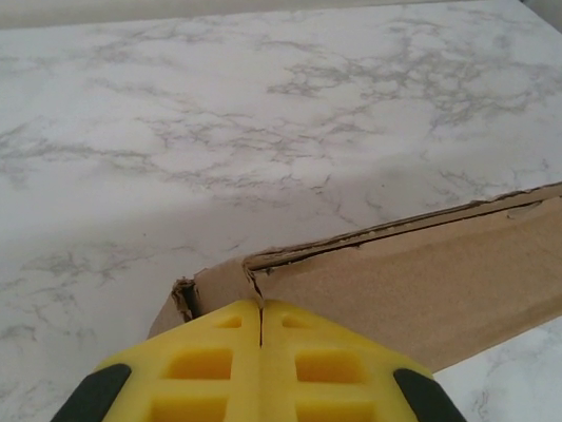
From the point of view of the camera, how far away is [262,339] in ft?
0.243

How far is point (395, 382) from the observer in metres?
0.063

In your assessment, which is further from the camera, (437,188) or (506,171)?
(506,171)

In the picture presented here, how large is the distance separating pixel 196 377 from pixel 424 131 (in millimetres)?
469

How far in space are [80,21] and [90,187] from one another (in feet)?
0.913

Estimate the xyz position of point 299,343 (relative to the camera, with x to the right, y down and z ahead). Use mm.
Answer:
(3, 23, 73)

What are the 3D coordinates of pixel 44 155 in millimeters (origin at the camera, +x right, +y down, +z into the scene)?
(-221, -52, 372)

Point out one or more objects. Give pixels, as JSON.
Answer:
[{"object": "paper box", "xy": [450, 272]}]

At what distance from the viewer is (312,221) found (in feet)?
1.263

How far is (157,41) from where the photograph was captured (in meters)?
0.501

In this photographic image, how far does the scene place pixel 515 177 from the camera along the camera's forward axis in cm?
46.9

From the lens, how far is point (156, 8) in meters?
0.534

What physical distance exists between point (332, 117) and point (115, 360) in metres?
0.437

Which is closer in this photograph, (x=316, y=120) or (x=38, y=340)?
(x=38, y=340)

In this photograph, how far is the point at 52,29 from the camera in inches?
18.88

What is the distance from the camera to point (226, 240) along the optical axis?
1.169ft

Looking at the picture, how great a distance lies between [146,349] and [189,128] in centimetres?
37.9
